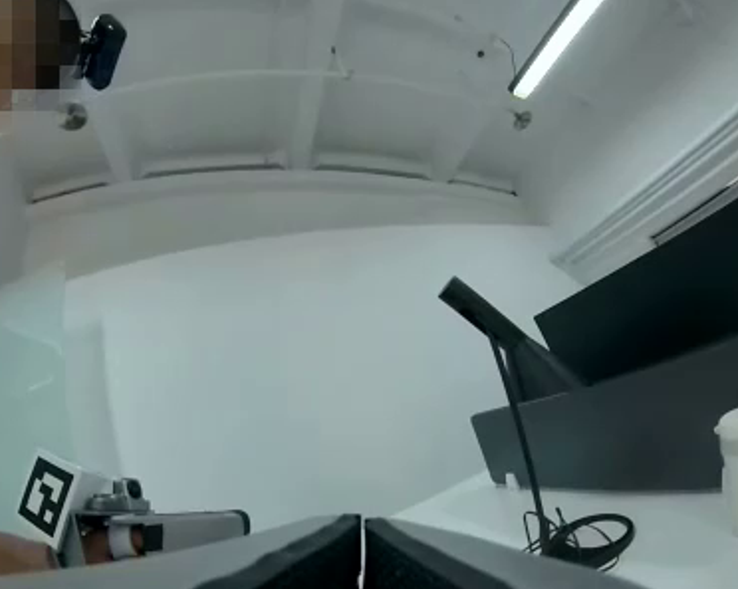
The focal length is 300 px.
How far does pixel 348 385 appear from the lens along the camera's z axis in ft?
5.550

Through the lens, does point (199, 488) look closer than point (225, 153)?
Yes

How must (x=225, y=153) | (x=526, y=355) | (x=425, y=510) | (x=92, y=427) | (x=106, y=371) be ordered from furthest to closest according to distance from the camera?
(x=225, y=153)
(x=106, y=371)
(x=92, y=427)
(x=425, y=510)
(x=526, y=355)

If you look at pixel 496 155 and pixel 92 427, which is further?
pixel 496 155

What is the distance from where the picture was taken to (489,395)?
194.0 centimetres

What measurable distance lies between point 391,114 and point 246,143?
1288 millimetres

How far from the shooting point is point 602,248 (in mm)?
2813

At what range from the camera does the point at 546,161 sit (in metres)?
3.213

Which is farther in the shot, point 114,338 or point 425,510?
point 114,338

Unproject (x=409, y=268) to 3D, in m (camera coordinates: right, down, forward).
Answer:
(0.302, -0.196, 2.277)

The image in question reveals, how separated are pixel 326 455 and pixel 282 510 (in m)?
0.387

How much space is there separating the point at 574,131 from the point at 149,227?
160.72 inches

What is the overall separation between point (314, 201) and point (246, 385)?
1.693 meters

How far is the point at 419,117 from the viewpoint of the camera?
2746 mm

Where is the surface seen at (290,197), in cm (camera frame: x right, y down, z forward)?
(-65.2, -84.2, 255.1)

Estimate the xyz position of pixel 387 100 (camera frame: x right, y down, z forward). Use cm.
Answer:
(16.9, -169.0, 251.2)

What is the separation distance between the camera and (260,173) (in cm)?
253.6

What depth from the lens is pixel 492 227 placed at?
289.9cm

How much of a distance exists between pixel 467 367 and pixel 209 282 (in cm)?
180.2

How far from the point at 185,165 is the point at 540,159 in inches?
143.63

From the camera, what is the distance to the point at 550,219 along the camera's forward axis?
328.3cm

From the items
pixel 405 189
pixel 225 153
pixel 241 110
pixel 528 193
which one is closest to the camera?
pixel 241 110

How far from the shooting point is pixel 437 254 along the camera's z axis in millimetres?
2444
